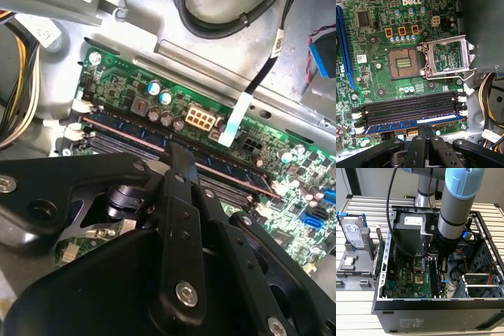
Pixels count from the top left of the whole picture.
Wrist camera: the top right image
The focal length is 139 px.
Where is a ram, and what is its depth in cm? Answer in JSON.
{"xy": [411, 124], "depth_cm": 18.8}
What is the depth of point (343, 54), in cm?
18.5
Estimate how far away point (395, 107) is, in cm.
20.3
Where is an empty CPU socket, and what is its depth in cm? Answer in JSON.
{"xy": [403, 63], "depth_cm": 20.2}
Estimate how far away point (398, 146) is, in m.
0.101
